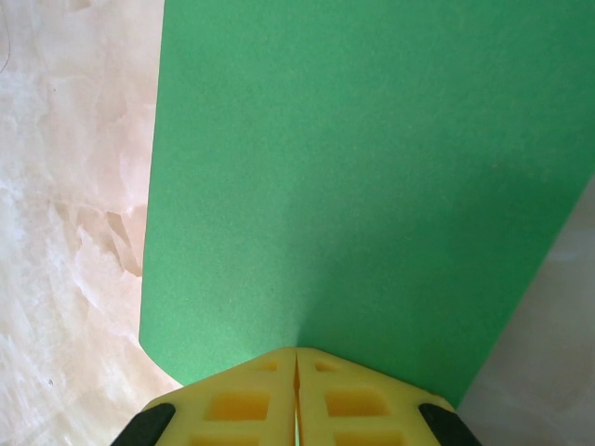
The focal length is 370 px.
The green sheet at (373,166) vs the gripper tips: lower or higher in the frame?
The green sheet at (373,166) is higher in the frame.

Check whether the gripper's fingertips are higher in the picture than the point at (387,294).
No.

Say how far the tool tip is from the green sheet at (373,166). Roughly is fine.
It's 5 cm.

